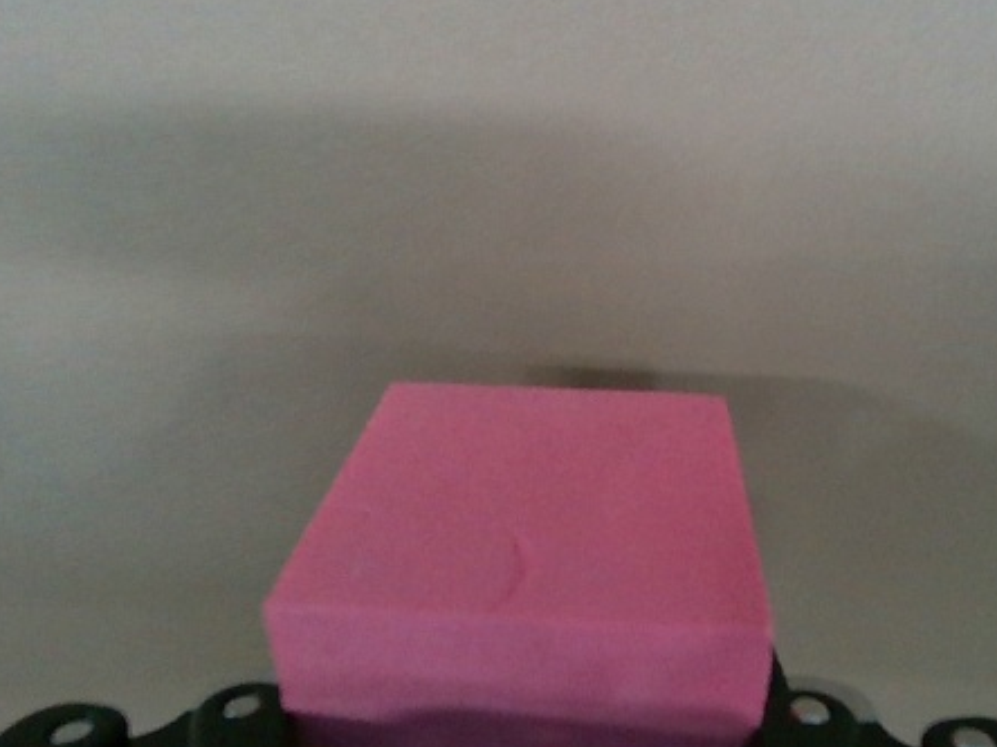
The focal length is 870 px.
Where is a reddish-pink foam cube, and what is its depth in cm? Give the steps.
Position in the image: (517, 606)
Edges: (266, 618), (769, 618)
Span in the image = 769 - 266 = 503 px
Actual span: about 6.1 cm
Depth = focal length * actual span / span in the image = 870 * 6.1 / 503 = 10.6 cm
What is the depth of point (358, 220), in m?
0.176
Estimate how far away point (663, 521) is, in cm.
12.2
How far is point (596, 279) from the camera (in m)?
0.178
